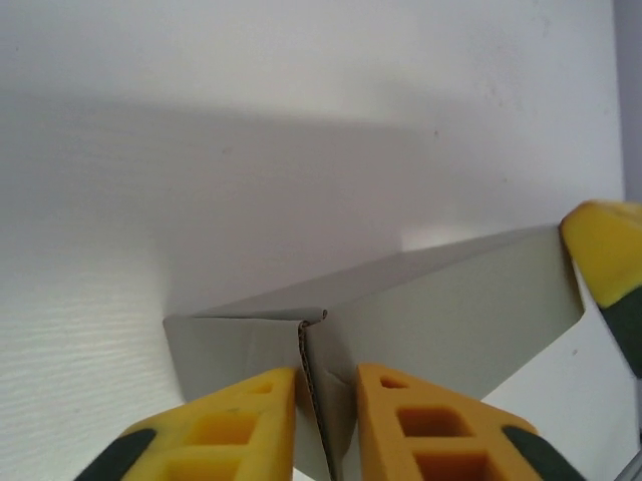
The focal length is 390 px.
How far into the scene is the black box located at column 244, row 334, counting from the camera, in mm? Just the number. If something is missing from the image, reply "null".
null
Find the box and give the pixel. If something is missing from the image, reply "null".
column 451, row 312
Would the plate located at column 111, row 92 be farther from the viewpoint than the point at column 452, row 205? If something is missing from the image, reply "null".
null
